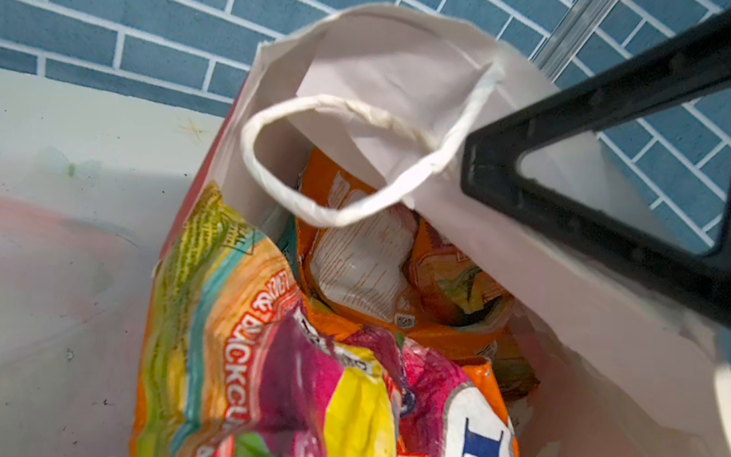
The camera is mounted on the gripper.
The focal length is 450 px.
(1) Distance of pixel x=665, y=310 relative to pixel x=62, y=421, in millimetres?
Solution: Straight line: 274 mm.
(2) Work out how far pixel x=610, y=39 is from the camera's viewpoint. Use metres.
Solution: Close to 0.724 m.
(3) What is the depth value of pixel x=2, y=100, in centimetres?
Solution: It's 36.9 cm away.
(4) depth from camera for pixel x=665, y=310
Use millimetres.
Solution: 109 mm.
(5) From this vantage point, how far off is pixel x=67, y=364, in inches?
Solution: I'd estimate 9.7 in.
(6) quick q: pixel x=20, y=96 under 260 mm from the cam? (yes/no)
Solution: No.
